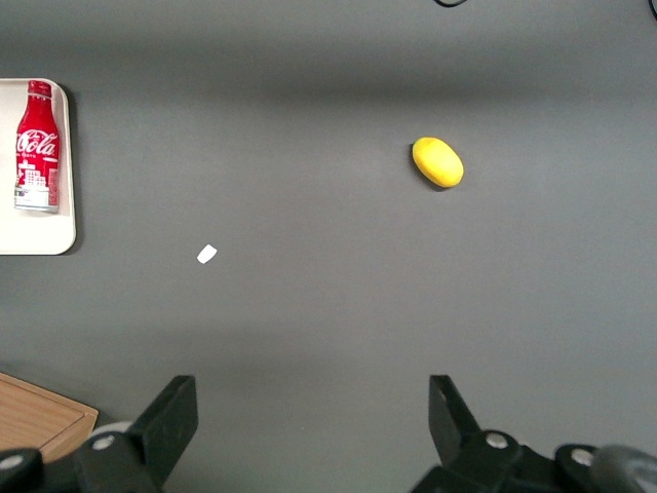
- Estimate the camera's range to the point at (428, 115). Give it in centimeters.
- Around 57 cm.
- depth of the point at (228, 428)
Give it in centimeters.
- Around 62 cm.
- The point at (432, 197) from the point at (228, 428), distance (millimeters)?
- Around 463 mm.
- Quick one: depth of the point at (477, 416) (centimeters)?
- Around 66 cm.
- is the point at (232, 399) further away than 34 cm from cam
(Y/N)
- Y.
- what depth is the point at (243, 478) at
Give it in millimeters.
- Around 637 mm.
